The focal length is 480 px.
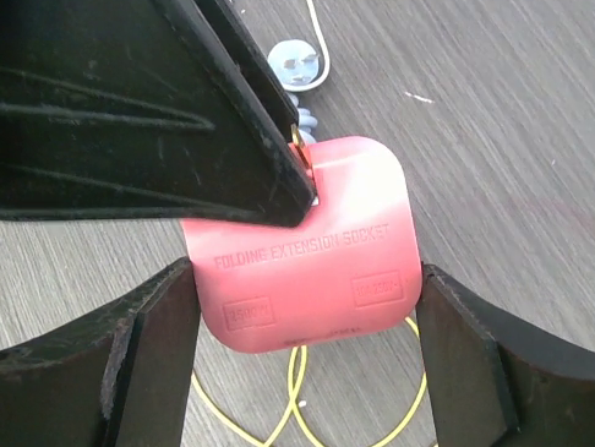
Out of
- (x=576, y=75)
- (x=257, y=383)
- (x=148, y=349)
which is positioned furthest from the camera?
(x=576, y=75)

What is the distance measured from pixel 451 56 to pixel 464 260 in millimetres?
162

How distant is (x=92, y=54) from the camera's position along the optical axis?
92 millimetres

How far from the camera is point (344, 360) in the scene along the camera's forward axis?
12.73 inches

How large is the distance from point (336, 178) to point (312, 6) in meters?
0.300

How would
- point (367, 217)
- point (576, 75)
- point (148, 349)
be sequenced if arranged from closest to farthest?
point (148, 349), point (367, 217), point (576, 75)

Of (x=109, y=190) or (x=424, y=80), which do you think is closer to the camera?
(x=109, y=190)

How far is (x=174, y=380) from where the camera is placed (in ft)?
0.382

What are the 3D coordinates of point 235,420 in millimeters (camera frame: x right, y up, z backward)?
(-40, -129, -318)

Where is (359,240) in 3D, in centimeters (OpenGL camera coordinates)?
(1.7, -0.5, -13.3)

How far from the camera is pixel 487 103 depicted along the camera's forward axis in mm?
361

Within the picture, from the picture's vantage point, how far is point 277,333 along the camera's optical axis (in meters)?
0.139

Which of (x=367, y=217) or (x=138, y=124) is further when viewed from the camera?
(x=367, y=217)

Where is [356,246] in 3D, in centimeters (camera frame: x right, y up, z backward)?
(1.7, -0.6, -13.3)

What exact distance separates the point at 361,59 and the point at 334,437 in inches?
10.93

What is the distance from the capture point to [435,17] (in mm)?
381

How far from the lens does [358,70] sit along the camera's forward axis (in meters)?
0.372

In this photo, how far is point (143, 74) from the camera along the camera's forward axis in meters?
0.096

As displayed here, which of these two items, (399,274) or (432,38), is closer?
(399,274)

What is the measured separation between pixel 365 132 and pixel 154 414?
11.44 inches

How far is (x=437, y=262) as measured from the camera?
335 millimetres

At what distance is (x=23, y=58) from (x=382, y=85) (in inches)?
12.27

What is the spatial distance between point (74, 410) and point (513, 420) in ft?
0.218
